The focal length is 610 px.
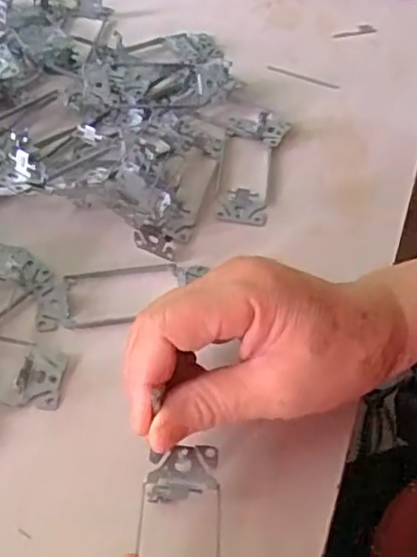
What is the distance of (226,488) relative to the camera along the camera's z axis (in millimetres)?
301

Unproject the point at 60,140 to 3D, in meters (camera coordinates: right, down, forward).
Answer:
(-0.104, -0.097, 0.421)

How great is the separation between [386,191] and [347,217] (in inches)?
1.47

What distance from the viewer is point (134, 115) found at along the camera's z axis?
0.442 m

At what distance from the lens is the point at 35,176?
367 millimetres

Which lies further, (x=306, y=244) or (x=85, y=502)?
(x=306, y=244)

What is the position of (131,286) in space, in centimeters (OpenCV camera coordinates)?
(-4.7, 0.5, 36.7)

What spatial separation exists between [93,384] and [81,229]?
10.9 cm

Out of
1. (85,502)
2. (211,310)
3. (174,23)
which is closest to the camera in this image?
(211,310)

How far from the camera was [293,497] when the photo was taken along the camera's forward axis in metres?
0.301

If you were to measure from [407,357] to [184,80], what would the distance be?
0.285 m

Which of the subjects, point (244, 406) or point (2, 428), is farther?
point (2, 428)

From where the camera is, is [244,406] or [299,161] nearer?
[244,406]

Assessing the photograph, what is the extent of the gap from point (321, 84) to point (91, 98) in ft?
0.614

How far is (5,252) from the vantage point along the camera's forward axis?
0.346 m

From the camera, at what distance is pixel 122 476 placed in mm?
302

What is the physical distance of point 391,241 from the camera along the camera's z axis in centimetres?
41.2

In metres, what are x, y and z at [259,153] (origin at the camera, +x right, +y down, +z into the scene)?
(0.037, -0.091, 0.448)

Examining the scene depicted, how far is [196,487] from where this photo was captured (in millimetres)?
284

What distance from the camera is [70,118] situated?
1.454ft

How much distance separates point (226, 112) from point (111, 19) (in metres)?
0.155

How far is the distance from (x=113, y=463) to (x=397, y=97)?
0.364 metres

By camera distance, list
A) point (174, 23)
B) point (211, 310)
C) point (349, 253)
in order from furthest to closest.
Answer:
point (174, 23) → point (349, 253) → point (211, 310)
